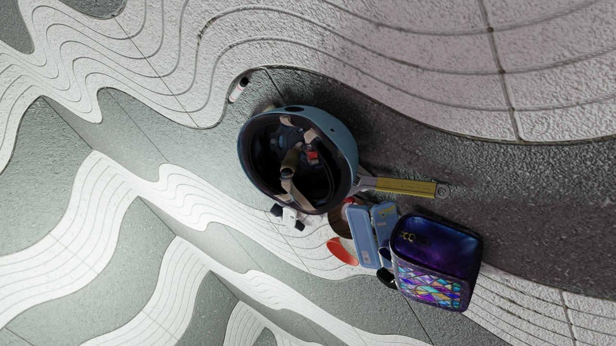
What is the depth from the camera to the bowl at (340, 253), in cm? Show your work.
Edges: (331, 238), (354, 266)
Real size across the line of sight ≈ 11.3 cm
Apparent size = √((354 − 331)² + (266 − 238)²) = 36 px
Focal length ≈ 440 px
Depth = focal length × real size ÷ apparent size = 440 × 11.3 ÷ 36 = 138.1 cm
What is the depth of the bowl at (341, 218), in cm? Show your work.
Edges: (354, 196), (339, 236)
Real size across the line of sight ≈ 11.1 cm
Apparent size = √((354 − 339)² + (236 − 196)²) = 43 px
Depth = focal length × real size ÷ apparent size = 440 × 11.1 ÷ 43 = 113.6 cm
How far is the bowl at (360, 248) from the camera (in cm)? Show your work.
Edges: (340, 260), (380, 260)
Real size across the line of sight ≈ 11.2 cm
Apparent size = 380 − 340 = 40 px
Depth = focal length × real size ÷ apparent size = 440 × 11.2 ÷ 40 = 123.2 cm
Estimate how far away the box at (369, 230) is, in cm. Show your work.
Edges: (376, 204), (376, 269)
Real size across the line of sight ≈ 16.1 cm
Apparent size = 269 − 204 = 65 px
Depth = focal length × real size ÷ apparent size = 440 × 16.1 ÷ 65 = 109.0 cm
